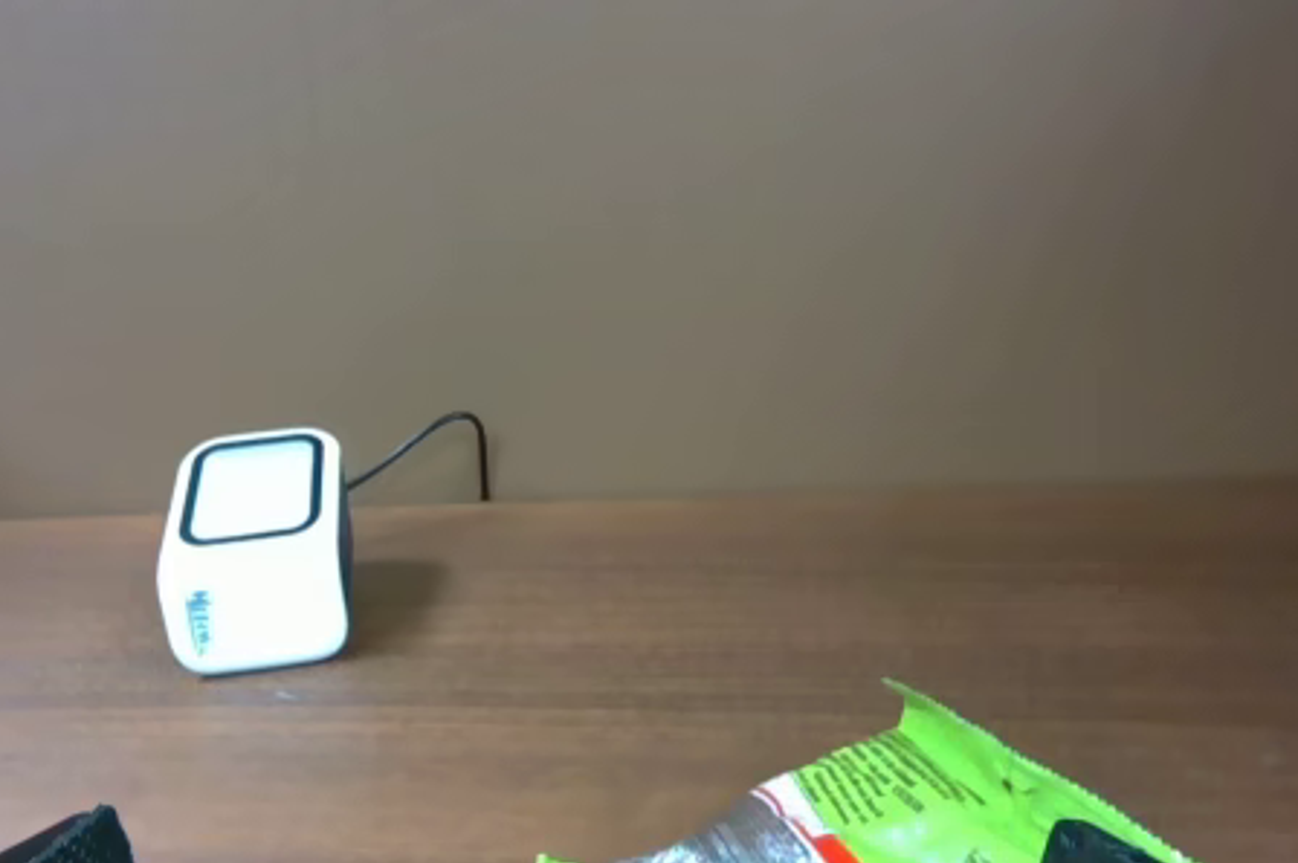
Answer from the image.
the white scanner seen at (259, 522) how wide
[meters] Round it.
0.09 meters.
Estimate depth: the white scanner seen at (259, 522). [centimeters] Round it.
48 centimeters.
